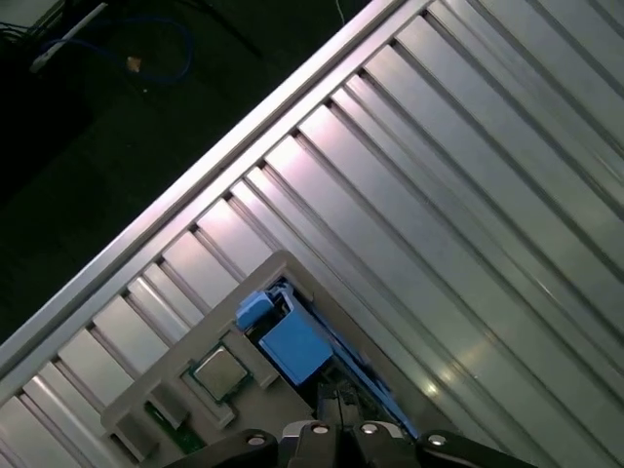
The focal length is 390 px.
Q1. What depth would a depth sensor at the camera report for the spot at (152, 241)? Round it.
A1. Estimated at 32 centimeters.

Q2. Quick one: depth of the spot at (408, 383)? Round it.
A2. 32 centimeters from the camera.

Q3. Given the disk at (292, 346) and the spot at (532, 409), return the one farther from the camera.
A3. The spot at (532, 409) is farther.

